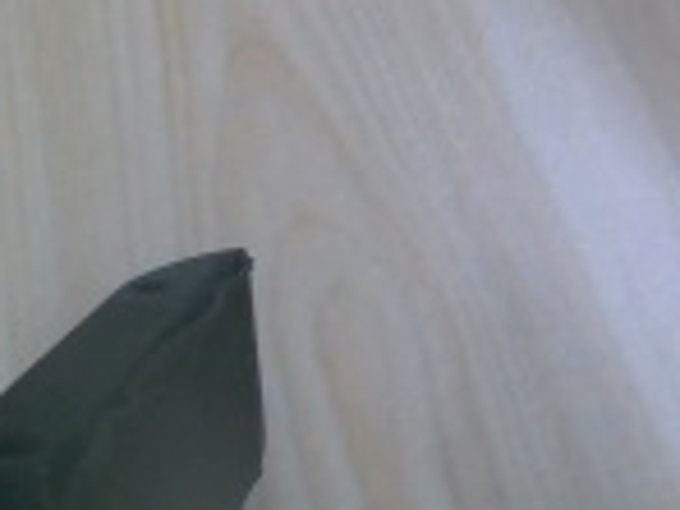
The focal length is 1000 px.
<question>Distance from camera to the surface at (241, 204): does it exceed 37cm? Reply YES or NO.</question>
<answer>NO</answer>
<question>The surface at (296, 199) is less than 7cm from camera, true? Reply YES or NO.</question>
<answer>NO</answer>
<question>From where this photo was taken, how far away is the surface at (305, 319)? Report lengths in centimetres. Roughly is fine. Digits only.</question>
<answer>15</answer>
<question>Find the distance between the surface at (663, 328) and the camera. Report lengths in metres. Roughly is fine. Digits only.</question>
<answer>0.13</answer>
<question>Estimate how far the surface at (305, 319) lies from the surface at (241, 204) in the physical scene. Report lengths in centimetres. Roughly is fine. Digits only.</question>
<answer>2</answer>
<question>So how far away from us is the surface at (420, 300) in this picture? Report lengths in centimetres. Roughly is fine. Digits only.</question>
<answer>15</answer>
